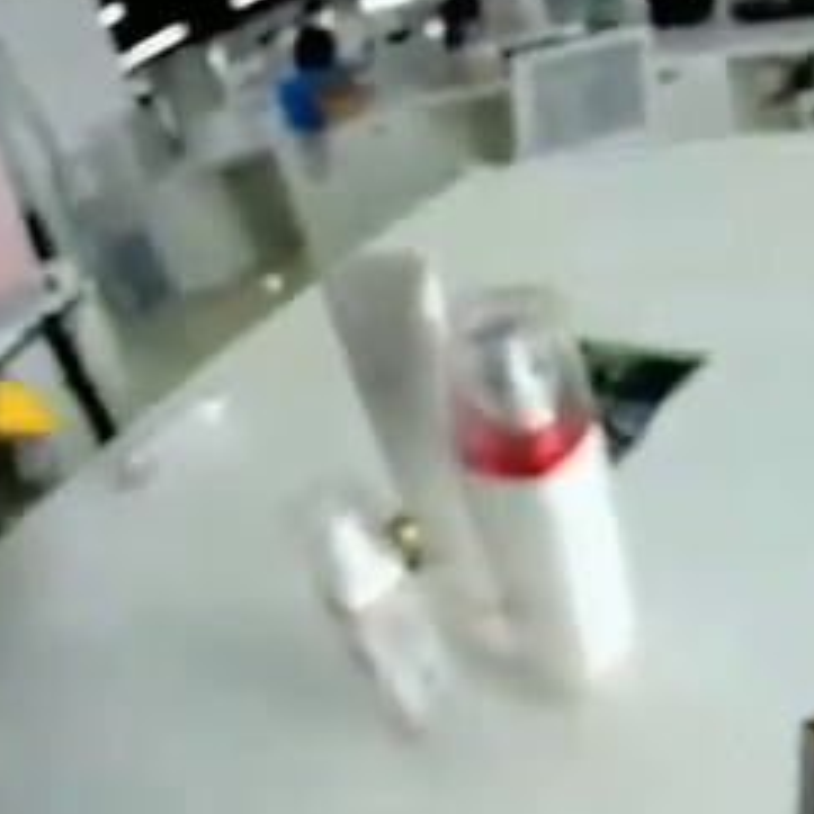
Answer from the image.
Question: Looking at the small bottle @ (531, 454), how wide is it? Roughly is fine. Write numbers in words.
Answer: five centimetres

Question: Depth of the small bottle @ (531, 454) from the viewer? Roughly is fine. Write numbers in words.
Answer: twenty-two centimetres

